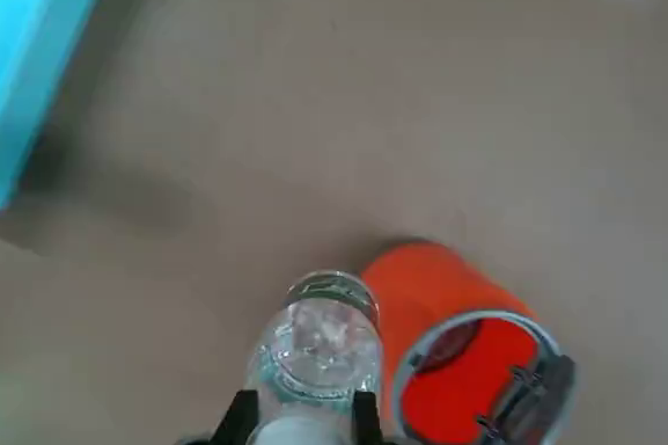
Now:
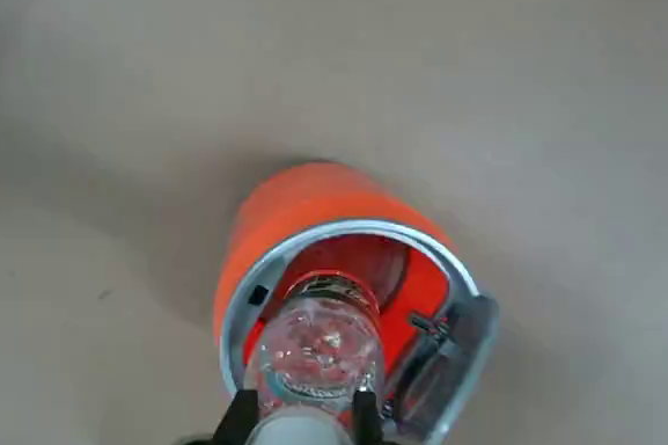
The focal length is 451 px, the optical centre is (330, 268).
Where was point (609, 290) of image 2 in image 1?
[635, 327]
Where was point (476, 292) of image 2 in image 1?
[559, 353]
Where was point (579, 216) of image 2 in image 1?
[610, 271]
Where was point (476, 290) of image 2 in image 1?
[559, 351]
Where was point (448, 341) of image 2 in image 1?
[540, 385]
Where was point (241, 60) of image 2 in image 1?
[358, 170]
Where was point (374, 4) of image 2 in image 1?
[456, 126]
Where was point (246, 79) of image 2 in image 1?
[361, 183]
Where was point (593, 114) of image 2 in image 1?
[620, 195]
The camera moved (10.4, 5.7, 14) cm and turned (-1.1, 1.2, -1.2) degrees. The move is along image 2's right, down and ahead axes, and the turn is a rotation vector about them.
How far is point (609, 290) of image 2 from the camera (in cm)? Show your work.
Same point in image 1: (635, 327)
Lens distortion: small
With the camera's turn undone = (635, 327) rotated by (1.1, -1.2, 1.2) degrees = (620, 324)
Parallax in y = 324 − 290 = 34 px
Pixels from centre = 324 − 268 = 56 px
Depth = (focal length × move down − pixels from centre × move ahead) ÷ parallax = (451 × 5.7 − 56 × 14) ÷ 34 = (2570.7 − 784) ÷ 34 = 1786.7 ÷ 34 = 52.6 cm
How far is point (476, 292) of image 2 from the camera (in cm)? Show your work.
Same point in image 1: (559, 353)
Lens distortion: small
With the camera's turn undone = (559, 353) rotated by (1.1, -1.2, 1.2) degrees = (545, 348)
Parallax in x = 545 − 476 = 69 px
Pixels from centre = 545 − 330 = 215 px
Depth = (focal length × move right − pixels from centre × move ahead) ÷ parallax = (451 × 10.4 − 215 × 14) ÷ 69 = (4690.4 − 3010) ÷ 69 = 1680.4 ÷ 69 = 24.4 cm
